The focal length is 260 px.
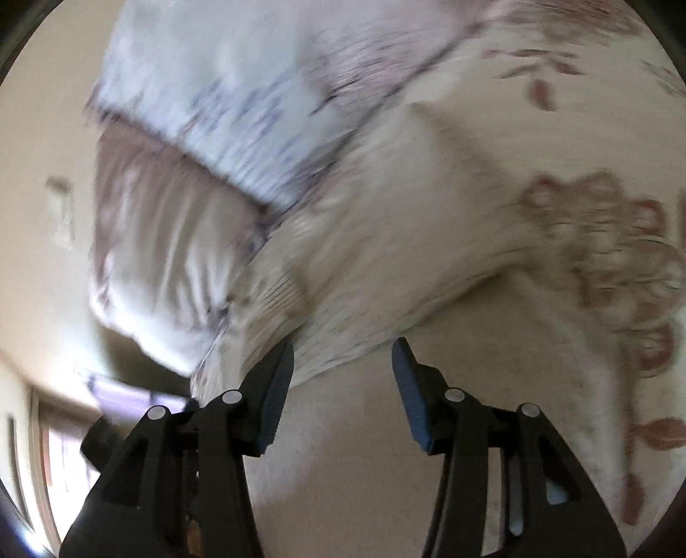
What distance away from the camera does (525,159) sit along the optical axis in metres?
0.116

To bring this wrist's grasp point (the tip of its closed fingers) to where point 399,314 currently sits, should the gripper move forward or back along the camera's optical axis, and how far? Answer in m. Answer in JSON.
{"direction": "forward", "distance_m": 0.026}

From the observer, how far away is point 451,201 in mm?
144

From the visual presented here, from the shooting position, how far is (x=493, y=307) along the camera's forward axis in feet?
0.385

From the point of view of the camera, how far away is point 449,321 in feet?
0.445

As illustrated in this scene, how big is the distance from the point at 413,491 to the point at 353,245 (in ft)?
0.588

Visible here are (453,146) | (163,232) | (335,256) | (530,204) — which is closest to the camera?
(530,204)

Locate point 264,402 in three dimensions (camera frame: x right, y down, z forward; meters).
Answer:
(-0.025, 0.040, 0.078)

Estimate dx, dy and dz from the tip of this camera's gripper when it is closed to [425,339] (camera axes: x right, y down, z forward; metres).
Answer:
(0.046, -0.002, 0.014)

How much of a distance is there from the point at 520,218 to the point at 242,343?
35.4cm

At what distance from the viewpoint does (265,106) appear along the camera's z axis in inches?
8.62

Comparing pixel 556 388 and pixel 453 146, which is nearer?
pixel 556 388

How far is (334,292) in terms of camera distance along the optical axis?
21.4 cm

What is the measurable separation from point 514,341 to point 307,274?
0.195 meters

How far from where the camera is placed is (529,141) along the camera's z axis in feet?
0.374

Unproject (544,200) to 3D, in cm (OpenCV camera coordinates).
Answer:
(10.5, -4.1, 10.4)

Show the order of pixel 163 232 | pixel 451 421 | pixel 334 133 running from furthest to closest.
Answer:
pixel 163 232
pixel 334 133
pixel 451 421

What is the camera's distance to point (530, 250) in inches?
4.23

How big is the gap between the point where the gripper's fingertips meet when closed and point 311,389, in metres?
0.096

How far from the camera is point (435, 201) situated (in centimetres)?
15.3

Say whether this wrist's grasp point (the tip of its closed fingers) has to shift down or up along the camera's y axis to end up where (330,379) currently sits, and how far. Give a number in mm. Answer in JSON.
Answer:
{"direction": "down", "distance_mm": 38}

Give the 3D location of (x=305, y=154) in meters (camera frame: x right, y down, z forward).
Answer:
(-0.041, -0.138, 0.269)

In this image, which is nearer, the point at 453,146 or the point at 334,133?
the point at 453,146

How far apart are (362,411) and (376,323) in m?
0.059

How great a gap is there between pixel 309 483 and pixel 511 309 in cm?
19.7

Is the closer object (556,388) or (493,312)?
(556,388)

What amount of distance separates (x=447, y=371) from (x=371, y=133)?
236 millimetres
